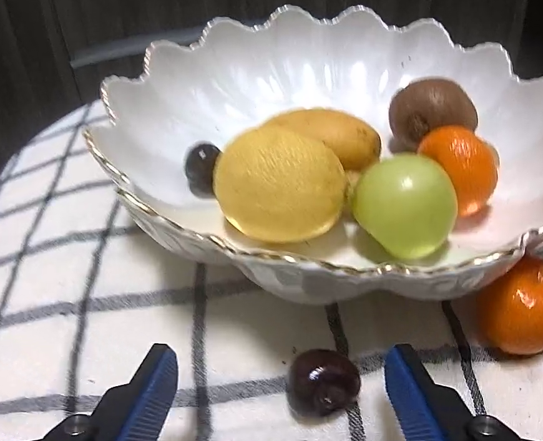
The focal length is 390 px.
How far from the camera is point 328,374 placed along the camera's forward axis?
126 mm

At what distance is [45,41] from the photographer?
66.5 cm

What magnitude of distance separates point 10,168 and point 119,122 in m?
0.169

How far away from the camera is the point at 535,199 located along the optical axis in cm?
16.8

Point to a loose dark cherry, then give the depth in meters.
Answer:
[324, 383], 0.125 meters

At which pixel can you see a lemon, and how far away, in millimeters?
(279, 183), 157 millimeters

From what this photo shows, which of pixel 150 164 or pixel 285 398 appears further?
pixel 150 164

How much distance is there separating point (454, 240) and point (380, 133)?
0.115 m

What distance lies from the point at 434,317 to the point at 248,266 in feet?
0.328

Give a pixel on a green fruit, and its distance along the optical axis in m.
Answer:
(404, 208), 0.153 m

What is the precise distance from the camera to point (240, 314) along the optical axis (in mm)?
171

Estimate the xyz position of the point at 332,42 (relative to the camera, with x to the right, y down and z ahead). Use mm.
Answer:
(52, -155, 305)

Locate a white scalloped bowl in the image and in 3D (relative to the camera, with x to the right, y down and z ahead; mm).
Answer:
(286, 77), at (12, -119, 304)

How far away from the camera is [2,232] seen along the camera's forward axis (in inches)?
8.77

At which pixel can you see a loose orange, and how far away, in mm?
[523, 305], 130 mm

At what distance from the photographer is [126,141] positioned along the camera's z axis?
0.647 ft

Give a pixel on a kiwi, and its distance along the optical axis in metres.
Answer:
[432, 108], 0.206 metres

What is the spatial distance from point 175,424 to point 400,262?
0.394 ft

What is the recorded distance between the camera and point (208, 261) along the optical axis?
5.95 inches

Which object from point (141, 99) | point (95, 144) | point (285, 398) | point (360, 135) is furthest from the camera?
point (141, 99)

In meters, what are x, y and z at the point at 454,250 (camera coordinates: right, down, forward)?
(0.090, 0.014, 0.174)

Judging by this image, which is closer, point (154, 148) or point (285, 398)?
point (285, 398)

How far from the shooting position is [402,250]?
15.9 cm
